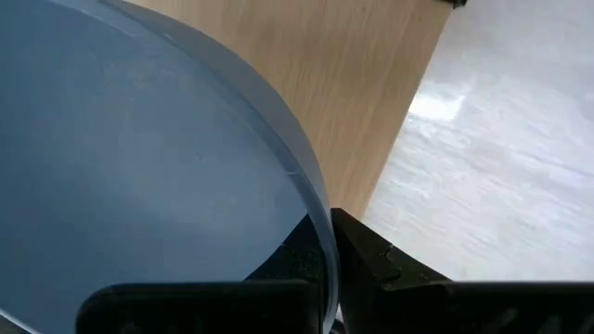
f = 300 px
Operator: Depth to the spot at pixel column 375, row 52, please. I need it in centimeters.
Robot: 14.5 centimeters.
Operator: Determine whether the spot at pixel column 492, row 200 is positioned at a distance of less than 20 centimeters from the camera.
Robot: No.
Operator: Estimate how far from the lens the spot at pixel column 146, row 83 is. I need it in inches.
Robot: 3.9 inches.
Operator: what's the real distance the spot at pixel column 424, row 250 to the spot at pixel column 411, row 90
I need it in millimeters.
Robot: 256 millimeters.
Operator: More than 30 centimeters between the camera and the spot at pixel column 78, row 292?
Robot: No.
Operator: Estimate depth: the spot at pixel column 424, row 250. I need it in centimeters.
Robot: 34.5 centimeters.
